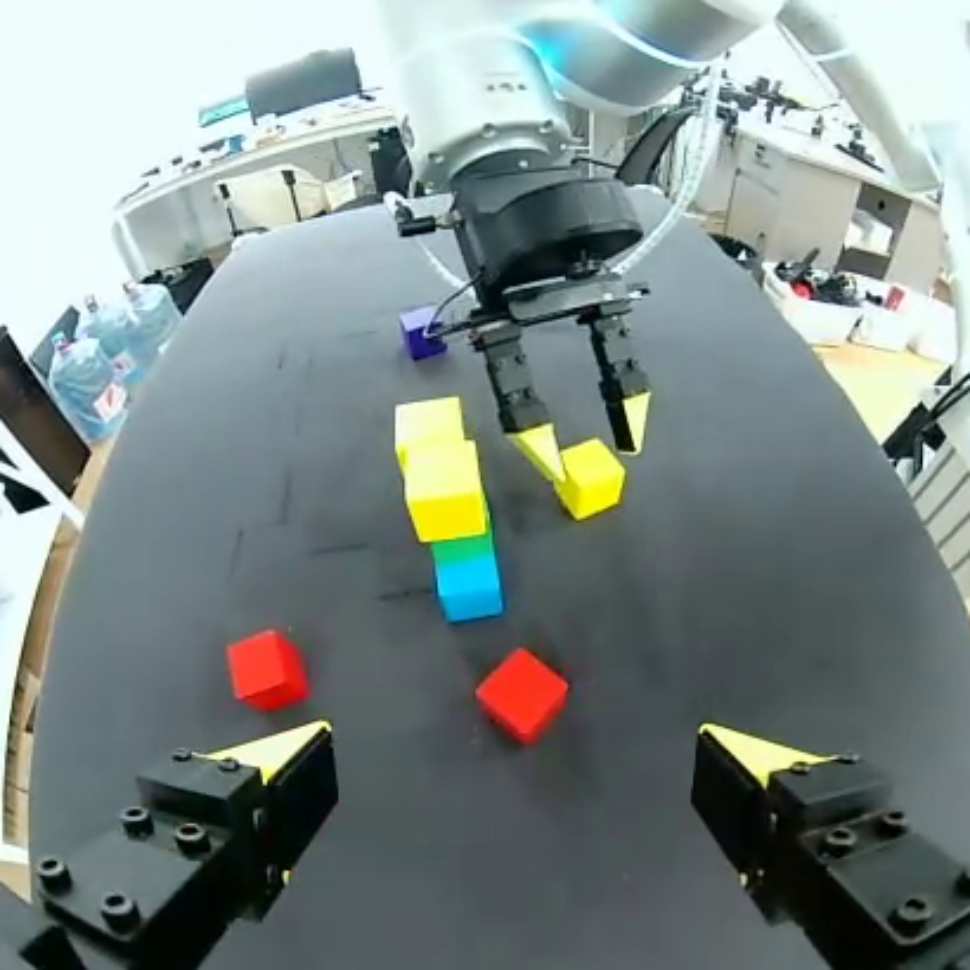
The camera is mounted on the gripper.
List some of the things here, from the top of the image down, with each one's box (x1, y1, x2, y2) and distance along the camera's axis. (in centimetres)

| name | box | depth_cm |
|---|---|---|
| white desk | [114, 102, 397, 277] | 204.7 |
| black office chair | [615, 106, 698, 187] | 104.5 |
| clear plastic water jug | [125, 284, 182, 364] | 141.8 |
| purple cube | [400, 305, 445, 360] | 37.4 |
| yellow cube | [395, 395, 466, 471] | 21.8 |
| yellow cube | [556, 438, 625, 520] | 27.5 |
| yellow cube | [405, 440, 487, 544] | 19.7 |
| green cube | [431, 528, 494, 565] | 23.8 |
| blue cube | [435, 549, 504, 622] | 24.0 |
| red cube | [227, 629, 308, 712] | 22.1 |
| red cube | [476, 648, 570, 743] | 21.4 |

